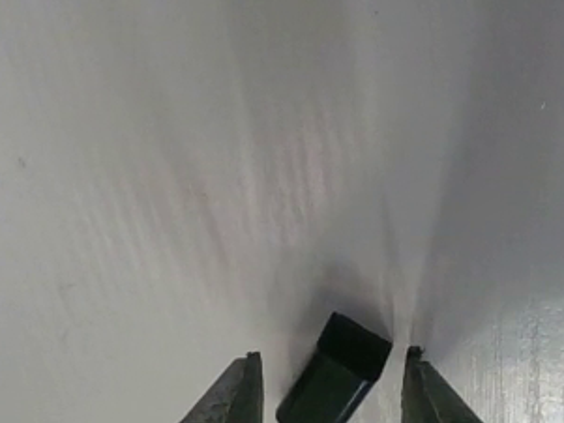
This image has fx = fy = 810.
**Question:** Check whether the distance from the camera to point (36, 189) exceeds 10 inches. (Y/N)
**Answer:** N

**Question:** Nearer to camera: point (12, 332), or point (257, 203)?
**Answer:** point (257, 203)

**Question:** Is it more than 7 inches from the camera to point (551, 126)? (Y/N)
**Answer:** N

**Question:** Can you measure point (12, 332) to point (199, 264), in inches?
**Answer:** about 2.3 inches

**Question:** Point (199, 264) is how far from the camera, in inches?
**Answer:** about 6.2 inches

